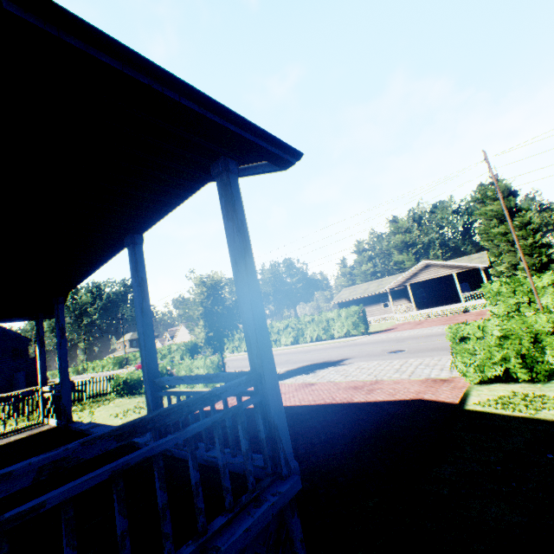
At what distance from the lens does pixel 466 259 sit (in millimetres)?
37531

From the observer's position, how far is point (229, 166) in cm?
320

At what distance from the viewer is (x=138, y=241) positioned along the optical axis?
4770 millimetres

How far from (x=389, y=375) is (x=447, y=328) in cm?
367

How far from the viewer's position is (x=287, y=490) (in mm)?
2480

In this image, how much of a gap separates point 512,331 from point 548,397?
1.98 meters

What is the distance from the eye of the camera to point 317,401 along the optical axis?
29.9 feet

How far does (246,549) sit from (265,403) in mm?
1092

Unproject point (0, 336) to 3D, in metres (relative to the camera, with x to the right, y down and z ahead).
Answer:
(-40.69, 8.72, 40.75)

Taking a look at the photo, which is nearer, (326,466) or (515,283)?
(326,466)

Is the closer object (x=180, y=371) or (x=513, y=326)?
(x=513, y=326)

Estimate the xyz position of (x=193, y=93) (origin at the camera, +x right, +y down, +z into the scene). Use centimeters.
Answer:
(-68, -149, 224)

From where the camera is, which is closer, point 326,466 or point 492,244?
point 326,466

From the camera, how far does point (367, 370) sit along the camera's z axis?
1282 cm

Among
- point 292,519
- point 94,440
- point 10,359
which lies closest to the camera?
point 94,440

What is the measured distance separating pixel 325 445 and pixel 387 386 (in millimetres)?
5315

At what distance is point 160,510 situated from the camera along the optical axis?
188cm

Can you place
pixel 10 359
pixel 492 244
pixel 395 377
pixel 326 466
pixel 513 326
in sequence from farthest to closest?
pixel 492 244 > pixel 10 359 > pixel 395 377 > pixel 513 326 > pixel 326 466

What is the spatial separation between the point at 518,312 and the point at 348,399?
786 inches

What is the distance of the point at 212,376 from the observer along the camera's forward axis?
339 cm

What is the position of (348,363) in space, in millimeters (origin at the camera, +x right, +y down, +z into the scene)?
(3990, 4861, 15477)

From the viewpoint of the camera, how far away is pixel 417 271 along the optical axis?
33.4 m

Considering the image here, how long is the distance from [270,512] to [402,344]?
59.3 ft
